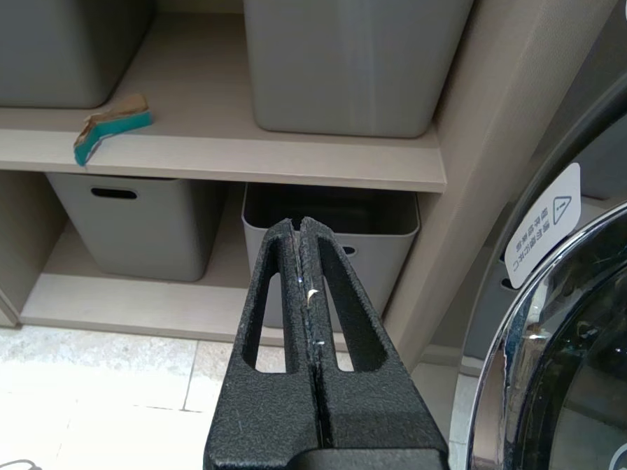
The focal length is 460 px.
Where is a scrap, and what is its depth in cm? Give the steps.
Pixel: (110, 127)
Edges: (73, 149), (147, 103)
Span in pixels = √((147 − 73)² + (149 − 103)²) = 87 px
True span ≈ 11.4 cm
Distance from the camera = focal length × true span / span in pixels = 460 × 11.4 / 87 = 60.3 cm
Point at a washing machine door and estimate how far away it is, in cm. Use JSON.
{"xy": [607, 359], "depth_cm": 27.8}
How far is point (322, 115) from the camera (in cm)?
58.4
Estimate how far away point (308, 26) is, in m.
0.494
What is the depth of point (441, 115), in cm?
58.2
